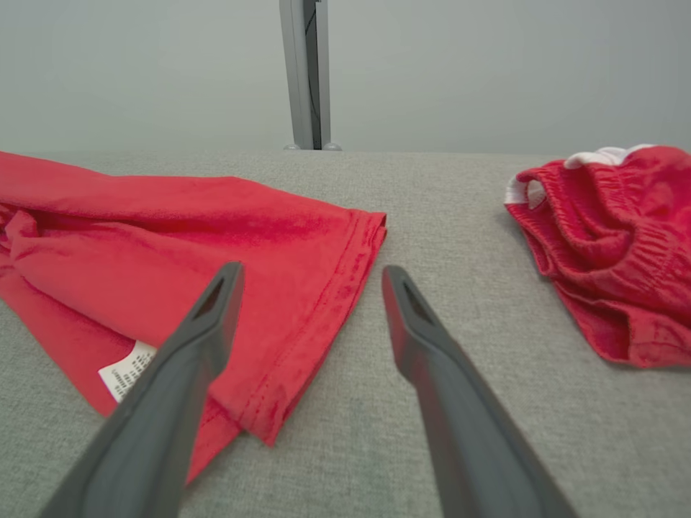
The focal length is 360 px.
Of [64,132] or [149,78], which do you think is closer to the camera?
[149,78]

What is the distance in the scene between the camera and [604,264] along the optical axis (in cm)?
17.3

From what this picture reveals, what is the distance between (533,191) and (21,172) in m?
0.369

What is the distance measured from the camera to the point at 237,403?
129 mm

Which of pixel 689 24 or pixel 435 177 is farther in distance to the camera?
pixel 689 24

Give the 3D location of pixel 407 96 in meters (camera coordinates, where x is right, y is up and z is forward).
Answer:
(0.103, 0.274, 0.601)

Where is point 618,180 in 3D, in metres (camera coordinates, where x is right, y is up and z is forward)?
(0.147, 0.043, 0.198)

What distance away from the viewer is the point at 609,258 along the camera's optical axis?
0.170 meters

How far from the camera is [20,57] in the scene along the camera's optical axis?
0.592 metres

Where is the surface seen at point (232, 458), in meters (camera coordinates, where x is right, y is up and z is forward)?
(-0.043, -0.077, 0.132)

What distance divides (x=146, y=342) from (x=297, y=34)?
1.846 ft

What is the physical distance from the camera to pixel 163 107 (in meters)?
0.636

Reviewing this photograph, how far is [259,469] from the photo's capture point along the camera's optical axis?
0.427 feet

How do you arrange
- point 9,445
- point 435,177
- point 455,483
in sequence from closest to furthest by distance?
point 455,483 < point 9,445 < point 435,177

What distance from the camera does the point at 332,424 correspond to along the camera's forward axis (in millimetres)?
142

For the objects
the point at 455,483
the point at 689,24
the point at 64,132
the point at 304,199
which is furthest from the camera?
the point at 64,132

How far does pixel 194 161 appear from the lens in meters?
0.350

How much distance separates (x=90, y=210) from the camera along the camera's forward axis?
21.3cm

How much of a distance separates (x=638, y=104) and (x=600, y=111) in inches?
2.16

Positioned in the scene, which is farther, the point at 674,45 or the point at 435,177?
the point at 674,45

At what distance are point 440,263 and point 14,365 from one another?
233mm

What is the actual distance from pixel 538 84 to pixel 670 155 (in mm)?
454

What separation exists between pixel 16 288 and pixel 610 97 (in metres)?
0.767
